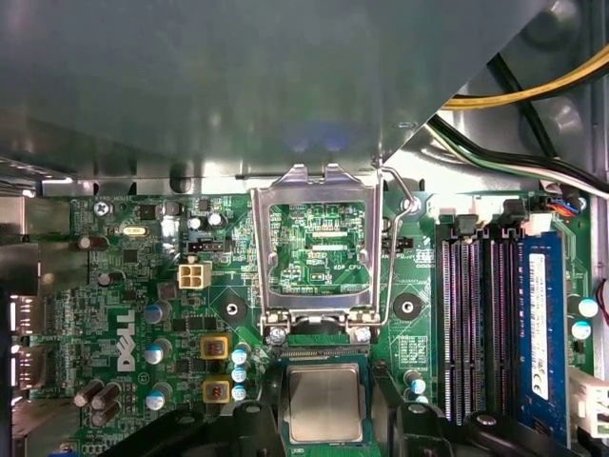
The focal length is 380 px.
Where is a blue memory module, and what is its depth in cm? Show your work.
Pixel: (539, 404)
Endpoints: (539, 235), (544, 427)
Size in pixels = √((544 − 539)² + (427 − 235)²) = 192 px
Real size ≈ 7.1 cm
Depth = focal length × real size / size in pixels = 380 × 7.1 / 192 = 14.1 cm
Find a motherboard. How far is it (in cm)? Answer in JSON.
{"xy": [315, 248], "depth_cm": 16.2}
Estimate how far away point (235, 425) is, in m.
0.103
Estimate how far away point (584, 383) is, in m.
0.143
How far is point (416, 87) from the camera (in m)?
0.071
